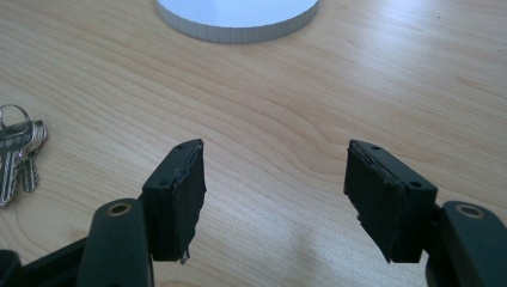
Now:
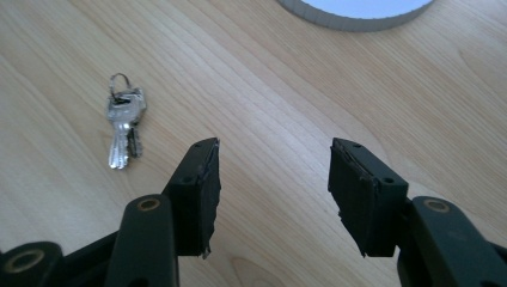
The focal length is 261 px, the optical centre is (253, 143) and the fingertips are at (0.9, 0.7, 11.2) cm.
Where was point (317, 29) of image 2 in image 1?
[222, 46]
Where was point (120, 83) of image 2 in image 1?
[14, 114]
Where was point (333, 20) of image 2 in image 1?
[232, 35]
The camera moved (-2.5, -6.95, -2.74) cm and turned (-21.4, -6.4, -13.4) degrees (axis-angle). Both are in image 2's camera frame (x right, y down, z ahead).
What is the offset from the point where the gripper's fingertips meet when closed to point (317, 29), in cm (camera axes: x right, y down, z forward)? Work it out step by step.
Match in image 1: (222, 46)
Lens distortion: small
Corrected for the turn = (222, 46) rotated by (21.4, 6.4, 13.4) degrees = (290, -91)
Shift in y = -91 - 29 = -120 px
Pixels from centre = -91 - 143 = -234 px
Depth = (focal length * move down - pixels from centre * move ahead) / shift = (261 * (-6.95) - (-234) * (-2.74)) / (-120) = (-1813.95 - 641.16) / (-120) = -2455.11 / (-120) = 20.5 cm
Right of the camera = (x - centre x) * depth / focal length = (317 - 253) * 20.5 / 261 = 5.0 cm
Down from the camera = (y - centre y) * depth / focal length = (29 - 143) * 20.5 / 261 = -9.0 cm
From the fingertips = (right, down, depth) - fingertips = (5.0, -9.0, 20.5) - (0.9, 0.7, 11.2) = (4.1, -9.7, 9.3) cm
Between the fingers? no
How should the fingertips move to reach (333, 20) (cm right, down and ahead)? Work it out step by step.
Match in image 1: (232, 35)
Lens distortion: small
Corrected for the turn = (232, 35) rotated by (21.4, 6.4, 13.4) degrees = (306, -107)
Shift in y = -107 - 20 = -127 px
Pixels from centre = -107 - 143 = -250 px
Depth = (focal length * move down - pixels from centre * move ahead) / shift = (261 * (-6.95) - (-250) * (-2.74)) / (-127) = (-1813.95 - 685) / (-127) = -2498.95 / (-127) = 19.7 cm
Right of the camera = (x - centre x) * depth / focal length = (333 - 253) * 19.7 / 261 = 6.0 cm
Down from the camera = (y - centre y) * depth / focal length = (20 - 143) * 19.7 / 261 = -9.3 cm
From the fingertips = (right, down, depth) - fingertips = (6.0, -9.3, 19.7) - (0.9, 0.7, 11.2) = (5.1, -10.0, 8.5) cm
Between the fingers? no
